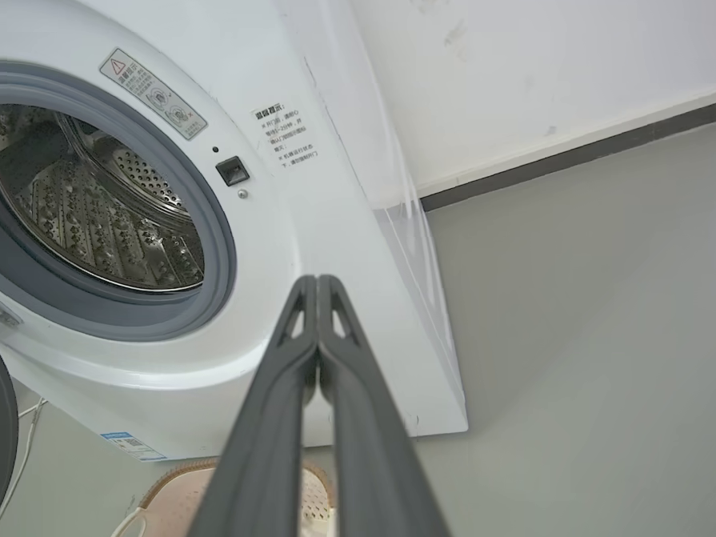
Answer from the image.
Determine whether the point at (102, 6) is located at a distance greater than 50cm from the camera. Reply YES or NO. NO
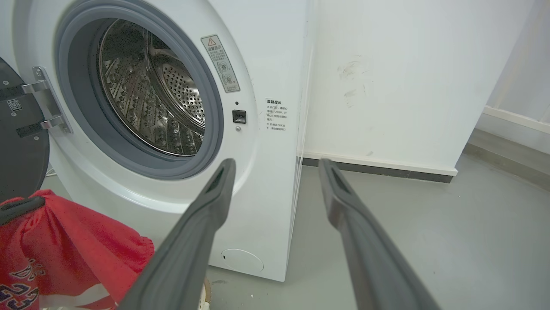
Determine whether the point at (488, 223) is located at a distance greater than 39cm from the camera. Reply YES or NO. YES
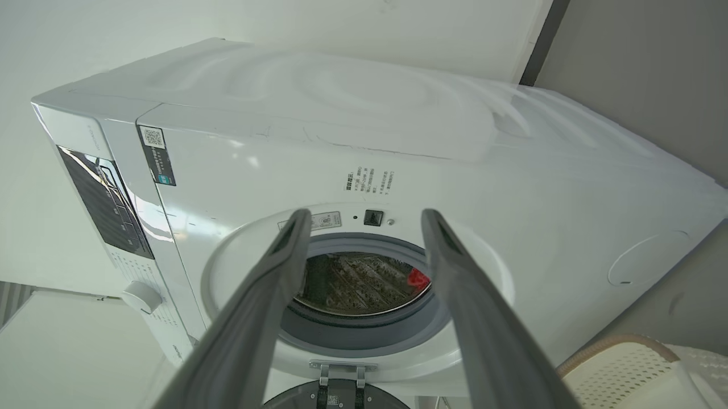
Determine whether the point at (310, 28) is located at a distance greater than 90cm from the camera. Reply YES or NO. NO
